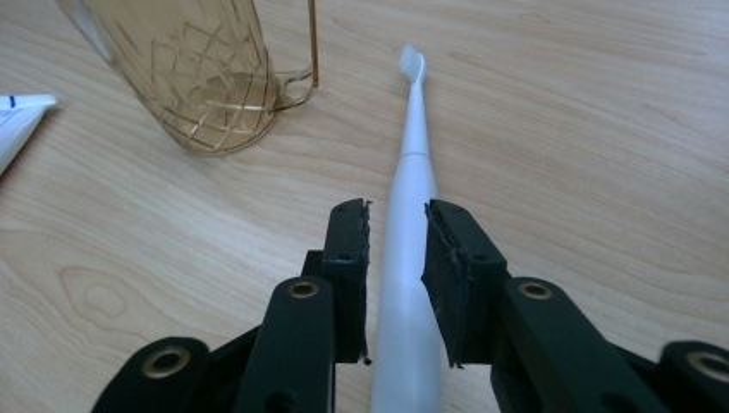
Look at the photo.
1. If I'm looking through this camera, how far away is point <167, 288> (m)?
0.177 metres
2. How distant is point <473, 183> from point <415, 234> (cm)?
5.1 centimetres
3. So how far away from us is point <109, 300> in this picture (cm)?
17.6 centimetres
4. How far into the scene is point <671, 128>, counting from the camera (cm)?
20.1 centimetres
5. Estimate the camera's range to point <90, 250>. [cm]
19.0 centimetres
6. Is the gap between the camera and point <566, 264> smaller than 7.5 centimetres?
nope
